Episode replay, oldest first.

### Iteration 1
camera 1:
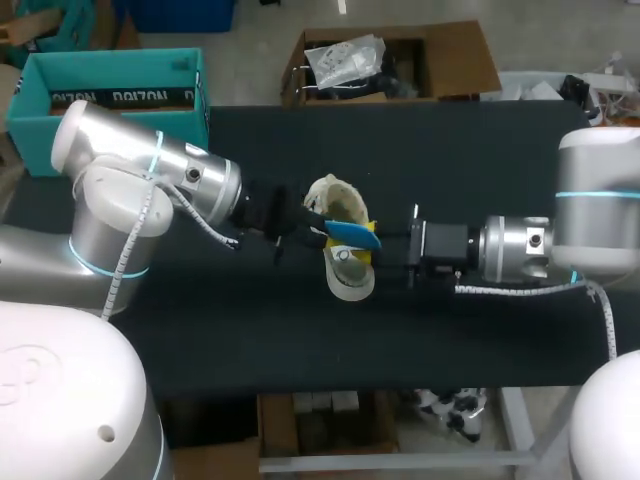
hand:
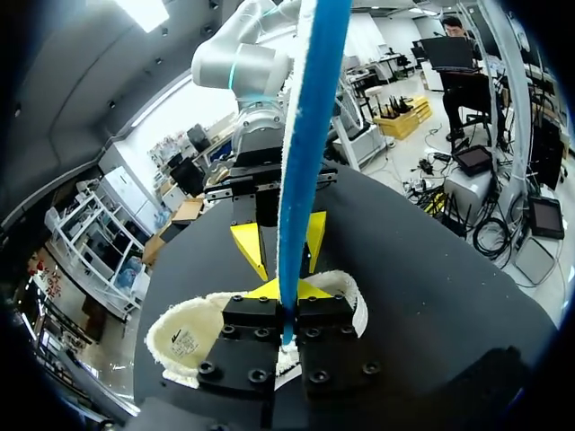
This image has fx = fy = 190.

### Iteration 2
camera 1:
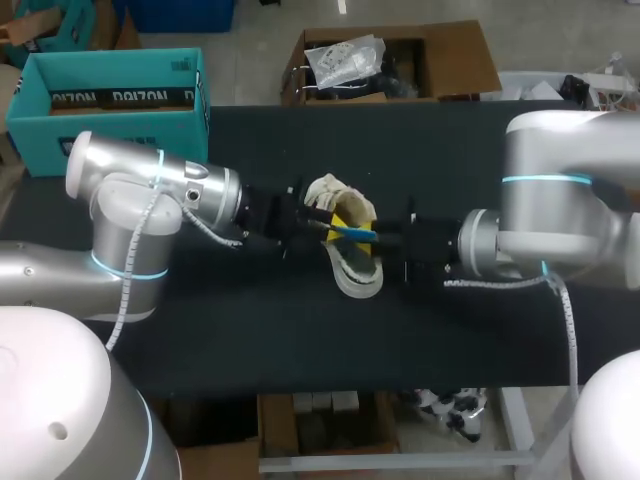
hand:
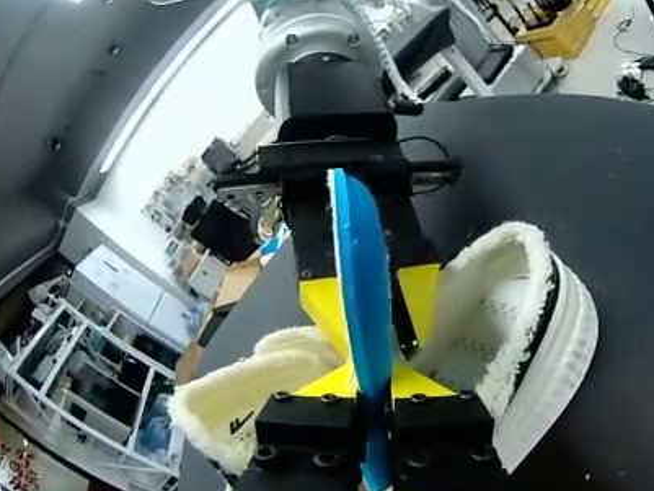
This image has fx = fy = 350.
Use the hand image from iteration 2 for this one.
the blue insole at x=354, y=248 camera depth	82 millimetres
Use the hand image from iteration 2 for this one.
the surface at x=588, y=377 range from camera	108 millimetres
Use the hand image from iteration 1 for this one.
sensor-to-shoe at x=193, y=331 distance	129 millimetres
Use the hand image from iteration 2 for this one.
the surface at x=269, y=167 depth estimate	165 millimetres
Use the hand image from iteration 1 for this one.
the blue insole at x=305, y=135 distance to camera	41 millimetres
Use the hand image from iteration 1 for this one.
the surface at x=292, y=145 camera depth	44 millimetres
